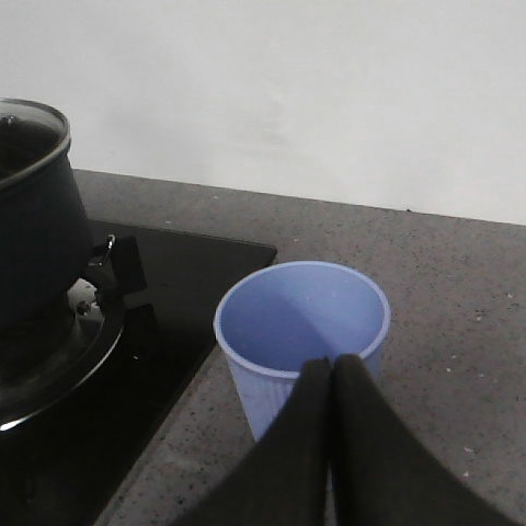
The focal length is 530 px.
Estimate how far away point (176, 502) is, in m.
0.288
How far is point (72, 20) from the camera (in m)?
0.525
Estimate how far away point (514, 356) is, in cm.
37.1
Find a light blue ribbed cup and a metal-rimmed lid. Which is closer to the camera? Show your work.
Light blue ribbed cup: pixel (294, 312), depth ≈ 29.5 cm
Metal-rimmed lid: pixel (29, 119), depth ≈ 35.5 cm
Depths: 29.5 < 35.5
Closer to the camera: light blue ribbed cup
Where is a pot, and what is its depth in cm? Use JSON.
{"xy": [36, 235], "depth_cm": 30.2}
